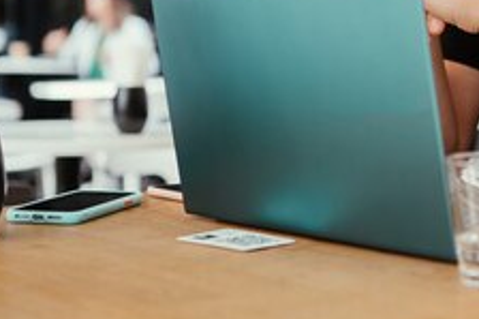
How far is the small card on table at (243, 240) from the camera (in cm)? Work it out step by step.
Edge pixels: (181, 235), (291, 244)
Real size: about 10.5 cm
Size in the image = sqrt((291 - 181)^2 + (244 - 235)^2) = 110 px
Focal length: about 1310 px
Depth = focal length * real size / size in the image = 1310 * 10.5 / 110 = 125.0 cm
